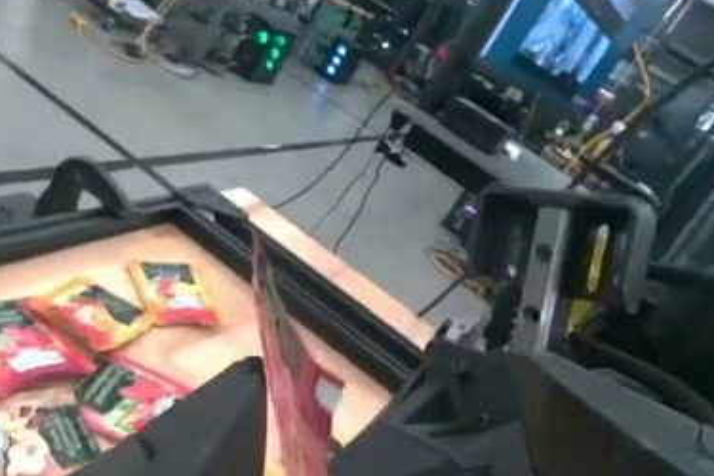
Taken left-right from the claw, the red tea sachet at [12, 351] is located twenty centimetres left.
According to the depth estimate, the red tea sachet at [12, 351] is thirty-six centimetres from the camera.
